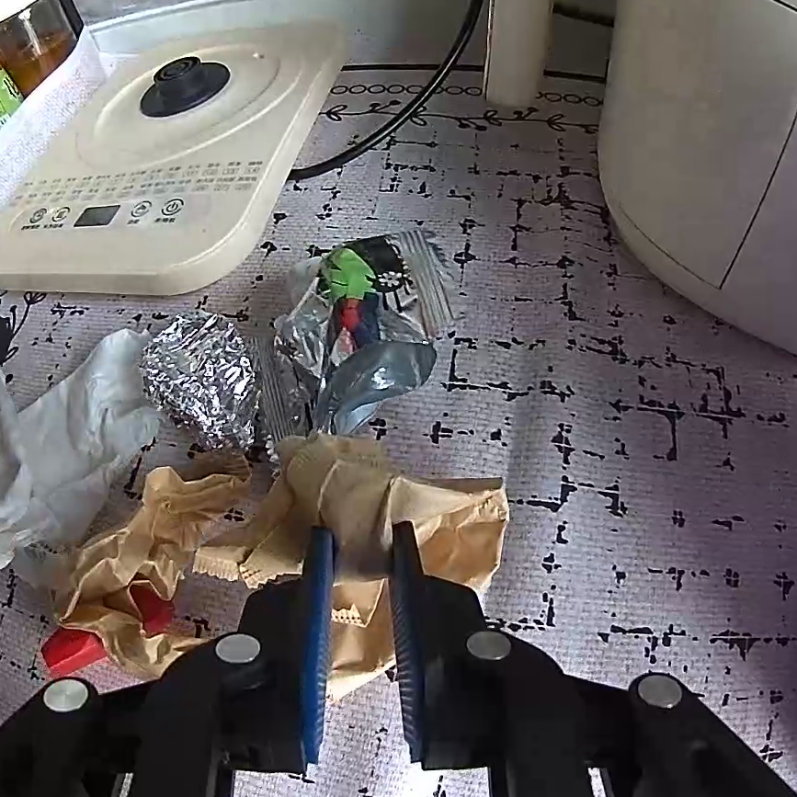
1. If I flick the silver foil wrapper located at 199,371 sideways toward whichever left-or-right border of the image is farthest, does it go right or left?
right
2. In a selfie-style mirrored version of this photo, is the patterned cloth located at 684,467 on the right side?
no
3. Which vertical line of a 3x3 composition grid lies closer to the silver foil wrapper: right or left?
left
